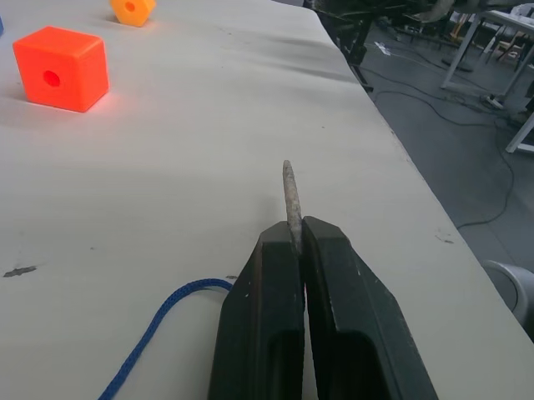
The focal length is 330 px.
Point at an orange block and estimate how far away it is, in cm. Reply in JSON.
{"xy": [62, 62], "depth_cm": 14.6}
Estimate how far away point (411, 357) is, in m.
0.057
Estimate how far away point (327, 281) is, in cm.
6.7
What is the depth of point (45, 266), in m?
0.097
